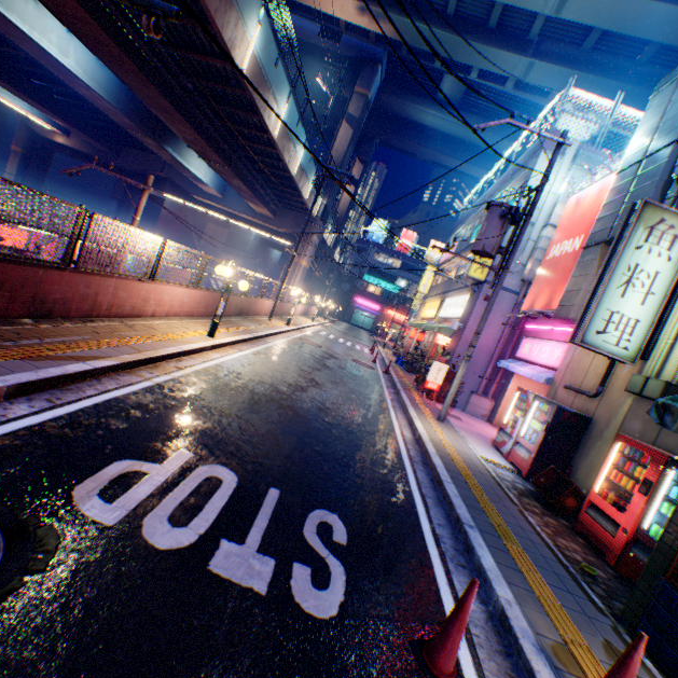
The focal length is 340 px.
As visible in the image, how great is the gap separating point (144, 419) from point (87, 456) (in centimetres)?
118

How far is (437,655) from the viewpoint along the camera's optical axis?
293 cm

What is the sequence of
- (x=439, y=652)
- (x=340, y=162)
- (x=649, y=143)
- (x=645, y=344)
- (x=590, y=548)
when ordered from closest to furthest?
(x=439, y=652)
(x=590, y=548)
(x=645, y=344)
(x=649, y=143)
(x=340, y=162)

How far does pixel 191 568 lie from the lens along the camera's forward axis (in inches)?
118

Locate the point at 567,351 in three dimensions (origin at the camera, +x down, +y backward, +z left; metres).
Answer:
(0.40, -10.69, -7.08)

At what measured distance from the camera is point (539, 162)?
48.5 ft

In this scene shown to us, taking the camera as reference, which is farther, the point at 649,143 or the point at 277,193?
the point at 277,193

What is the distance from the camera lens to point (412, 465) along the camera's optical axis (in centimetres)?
735

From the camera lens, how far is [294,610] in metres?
2.98

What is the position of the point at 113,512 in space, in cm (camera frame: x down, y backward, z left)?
(162, -323, 210)

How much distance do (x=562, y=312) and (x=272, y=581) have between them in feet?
37.3

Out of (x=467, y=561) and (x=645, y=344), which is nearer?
(x=467, y=561)

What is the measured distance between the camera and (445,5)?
24.0m

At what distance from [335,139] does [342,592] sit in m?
37.4

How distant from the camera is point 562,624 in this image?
12.5ft

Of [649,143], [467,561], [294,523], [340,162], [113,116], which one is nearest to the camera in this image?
[294,523]

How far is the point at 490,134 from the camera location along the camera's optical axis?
3544cm

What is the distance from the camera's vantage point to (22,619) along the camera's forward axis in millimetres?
2189

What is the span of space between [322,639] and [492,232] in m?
11.0

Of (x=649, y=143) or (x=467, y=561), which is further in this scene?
(x=649, y=143)

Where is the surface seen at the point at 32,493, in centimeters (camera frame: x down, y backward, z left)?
(138, -310, 274)

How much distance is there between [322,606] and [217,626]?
0.97 metres

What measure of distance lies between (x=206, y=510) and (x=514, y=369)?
41.3 ft
